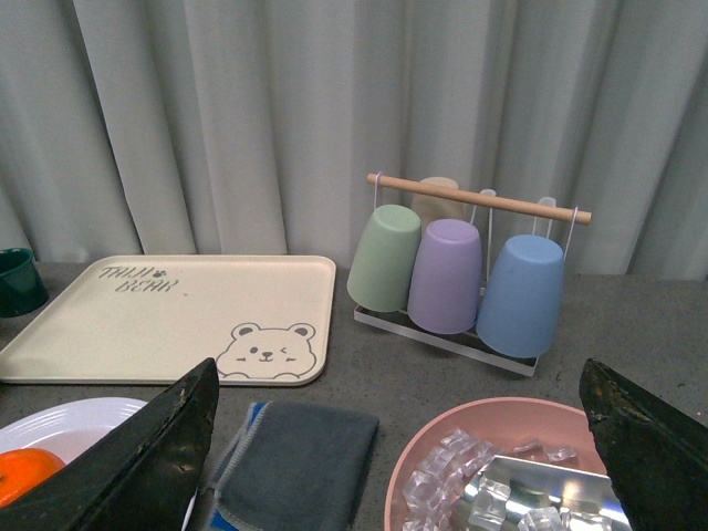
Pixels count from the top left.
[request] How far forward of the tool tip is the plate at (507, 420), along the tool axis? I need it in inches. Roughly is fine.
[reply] 6
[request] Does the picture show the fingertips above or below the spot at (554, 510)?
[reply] above
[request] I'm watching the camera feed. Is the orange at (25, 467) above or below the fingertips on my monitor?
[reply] below
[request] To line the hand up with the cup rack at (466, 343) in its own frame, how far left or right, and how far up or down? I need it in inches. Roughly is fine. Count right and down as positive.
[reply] (5, 10)
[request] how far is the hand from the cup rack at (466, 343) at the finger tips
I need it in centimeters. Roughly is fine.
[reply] 43
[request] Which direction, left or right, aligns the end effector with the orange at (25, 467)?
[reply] left
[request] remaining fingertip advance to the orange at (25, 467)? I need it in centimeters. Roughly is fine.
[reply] 14
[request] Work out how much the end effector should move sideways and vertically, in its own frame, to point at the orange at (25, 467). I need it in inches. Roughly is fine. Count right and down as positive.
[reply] (-10, 9)
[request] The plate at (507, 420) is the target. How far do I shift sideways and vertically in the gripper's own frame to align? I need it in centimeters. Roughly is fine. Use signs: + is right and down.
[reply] (11, 19)
